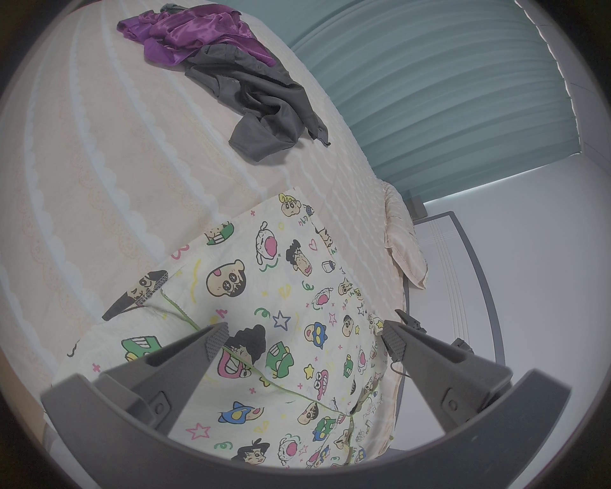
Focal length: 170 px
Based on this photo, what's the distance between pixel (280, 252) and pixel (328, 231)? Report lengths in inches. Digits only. 5.7
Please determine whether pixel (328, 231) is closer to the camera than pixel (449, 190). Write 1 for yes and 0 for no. 1
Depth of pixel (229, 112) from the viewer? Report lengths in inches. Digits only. 8.6
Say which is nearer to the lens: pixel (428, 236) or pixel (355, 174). pixel (355, 174)
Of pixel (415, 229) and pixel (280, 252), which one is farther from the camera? pixel (415, 229)
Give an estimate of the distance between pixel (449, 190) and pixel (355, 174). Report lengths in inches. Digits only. 49.7
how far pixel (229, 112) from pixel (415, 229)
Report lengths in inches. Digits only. 53.1
